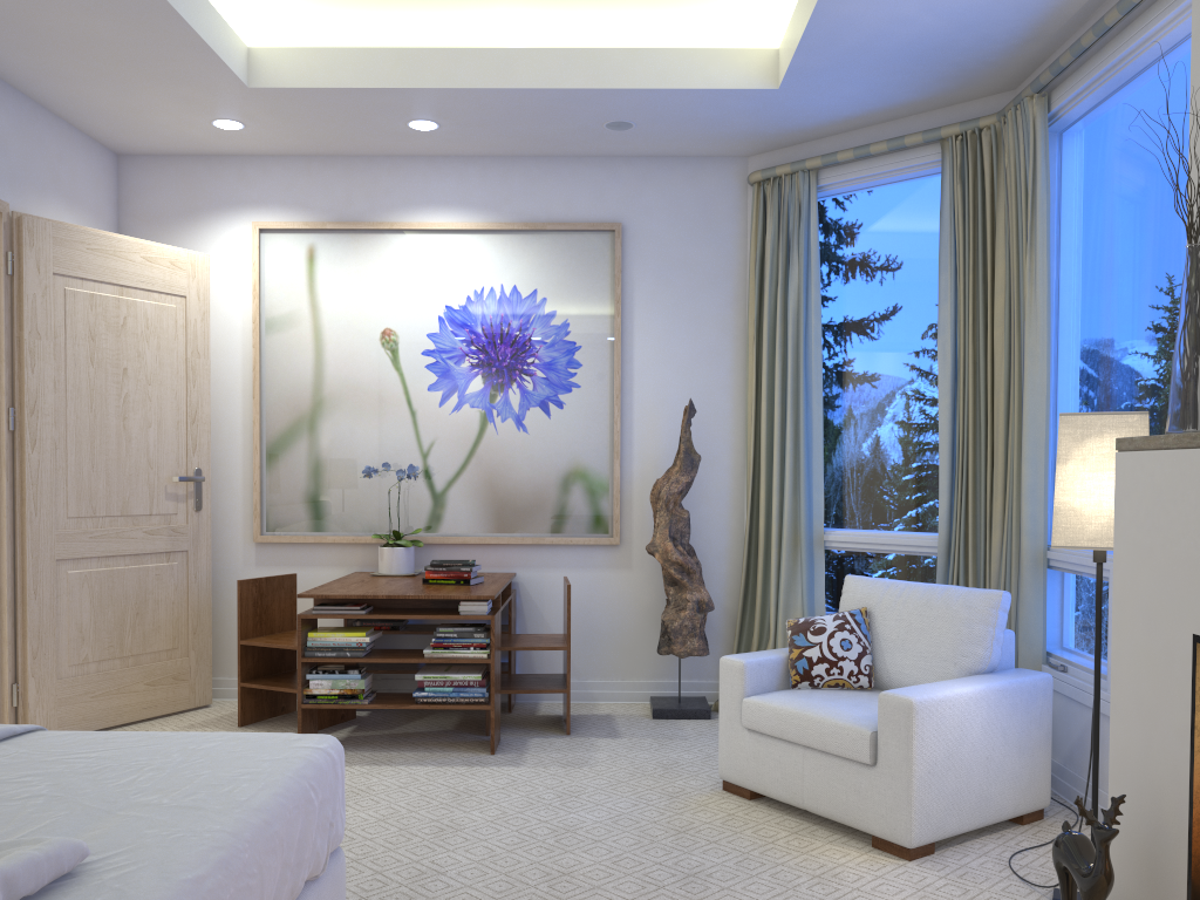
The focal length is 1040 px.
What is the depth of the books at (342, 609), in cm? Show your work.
Edge pixels: (312, 609), (372, 608)
Actual size: about 23.2 cm
Apparent size = sqrt((372 - 312)^2 + (609 - 608)^2) = 60 px
Distance = focal length * actual size / apparent size = 1040 * 23.2 / 60 = 402.1 cm
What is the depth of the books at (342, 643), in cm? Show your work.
Edge pixels: (306, 643), (374, 643)
Actual size: about 26.2 cm
Apparent size = 374 - 306 = 68 px
Distance = focal length * actual size / apparent size = 1040 * 26.2 / 68 = 400.7 cm
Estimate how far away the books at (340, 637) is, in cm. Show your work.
Edge pixels: (306, 638), (380, 636)
Actual size: about 28.4 cm
Apparent size = sqrt((380 - 306)^2 + (638 - 636)^2) = 74 px
Distance = focal length * actual size / apparent size = 1040 * 28.4 / 74 = 399.1 cm
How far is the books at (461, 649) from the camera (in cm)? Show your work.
Edge pixels: (423, 649), (490, 650)
Actual size: about 25.5 cm
Apparent size = sqrt((490 - 423)^2 + (650 - 649)^2) = 67 px
Distance = focal length * actual size / apparent size = 1040 * 25.5 / 67 = 395.8 cm
